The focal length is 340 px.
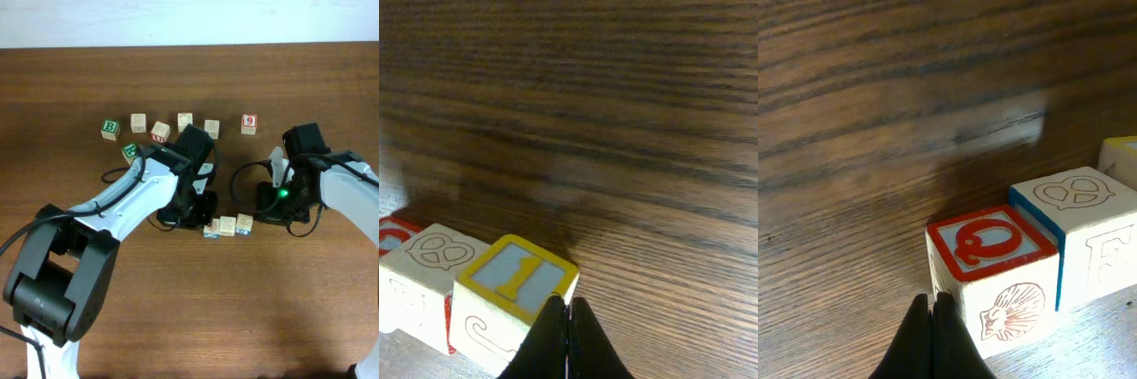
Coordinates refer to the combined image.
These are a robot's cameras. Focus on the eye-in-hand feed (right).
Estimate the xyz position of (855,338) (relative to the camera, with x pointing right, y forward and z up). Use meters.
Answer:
(-0.033, 0.119, -0.053)

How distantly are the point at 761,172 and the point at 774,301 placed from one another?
0.043m

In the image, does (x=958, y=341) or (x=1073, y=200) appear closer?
(x=958, y=341)

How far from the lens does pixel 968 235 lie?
0.101 m

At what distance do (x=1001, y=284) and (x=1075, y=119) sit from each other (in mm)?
59

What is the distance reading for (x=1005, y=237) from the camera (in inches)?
3.86

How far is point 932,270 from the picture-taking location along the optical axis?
115 mm

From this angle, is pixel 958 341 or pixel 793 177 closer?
pixel 958 341

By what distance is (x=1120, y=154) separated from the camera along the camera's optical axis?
0.112m

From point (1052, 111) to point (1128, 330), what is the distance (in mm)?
133

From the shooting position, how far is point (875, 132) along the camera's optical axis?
92 mm

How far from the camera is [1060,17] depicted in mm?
96

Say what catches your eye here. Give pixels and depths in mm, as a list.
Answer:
- blue-edged pretzel block (1083, 200): 101 mm

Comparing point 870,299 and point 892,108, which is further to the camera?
point 870,299

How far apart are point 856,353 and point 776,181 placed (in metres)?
0.071

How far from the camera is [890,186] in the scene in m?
0.100

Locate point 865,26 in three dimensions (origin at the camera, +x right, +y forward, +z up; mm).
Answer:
(-20, 81, 39)

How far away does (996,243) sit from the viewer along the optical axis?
0.316 ft
